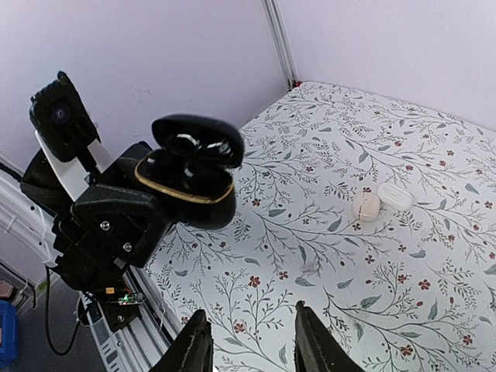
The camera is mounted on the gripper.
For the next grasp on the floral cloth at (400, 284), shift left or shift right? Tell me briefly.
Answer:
right
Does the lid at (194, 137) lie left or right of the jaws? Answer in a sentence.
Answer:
For the lid at (194, 137), it's left.
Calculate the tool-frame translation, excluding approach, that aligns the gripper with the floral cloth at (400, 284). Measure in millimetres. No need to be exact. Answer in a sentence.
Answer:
Move the gripper 211 mm to the right and 171 mm down.
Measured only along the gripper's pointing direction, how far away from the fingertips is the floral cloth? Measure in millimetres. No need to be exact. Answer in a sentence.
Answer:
The floral cloth is 157 mm ahead.
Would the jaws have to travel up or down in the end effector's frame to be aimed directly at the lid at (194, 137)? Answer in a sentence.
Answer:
In the gripper's frame, pointing straight at the lid at (194, 137) requires the gripper to move up.
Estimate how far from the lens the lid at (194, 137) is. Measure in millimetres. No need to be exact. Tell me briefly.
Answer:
120 mm, roughly.
